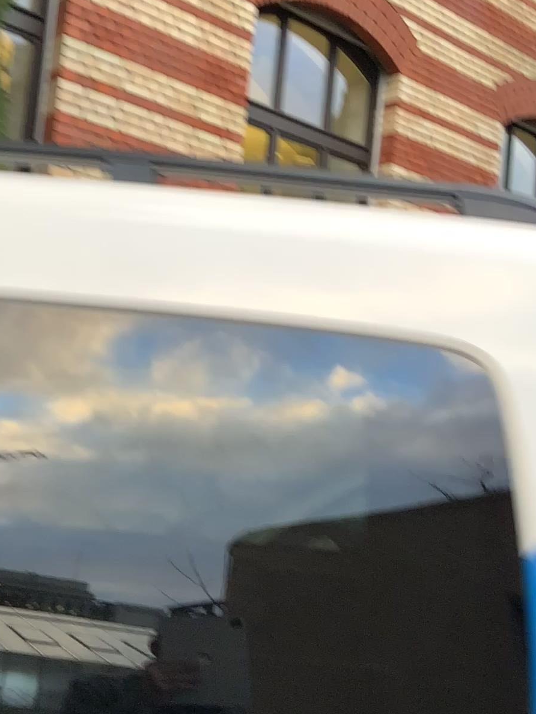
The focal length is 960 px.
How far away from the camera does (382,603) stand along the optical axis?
39.0 inches

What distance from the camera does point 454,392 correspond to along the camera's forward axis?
105cm

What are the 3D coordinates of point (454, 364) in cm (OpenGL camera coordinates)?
(21, -1, -107)

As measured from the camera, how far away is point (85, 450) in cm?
97

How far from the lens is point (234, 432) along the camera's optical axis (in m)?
1.00

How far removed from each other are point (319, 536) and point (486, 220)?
1.39 ft

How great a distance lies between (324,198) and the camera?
46.8 inches

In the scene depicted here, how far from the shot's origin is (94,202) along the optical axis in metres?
1.11

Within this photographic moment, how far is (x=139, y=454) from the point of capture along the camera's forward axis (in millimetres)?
973

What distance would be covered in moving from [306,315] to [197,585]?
31 centimetres

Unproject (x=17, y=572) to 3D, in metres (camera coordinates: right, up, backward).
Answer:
(-0.24, -0.21, -0.93)

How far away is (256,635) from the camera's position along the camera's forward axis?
94 cm

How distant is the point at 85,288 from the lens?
105cm

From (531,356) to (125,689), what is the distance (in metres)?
0.54

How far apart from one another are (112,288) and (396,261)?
320 millimetres

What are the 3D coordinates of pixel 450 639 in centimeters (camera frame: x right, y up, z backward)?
(18, -28, -96)
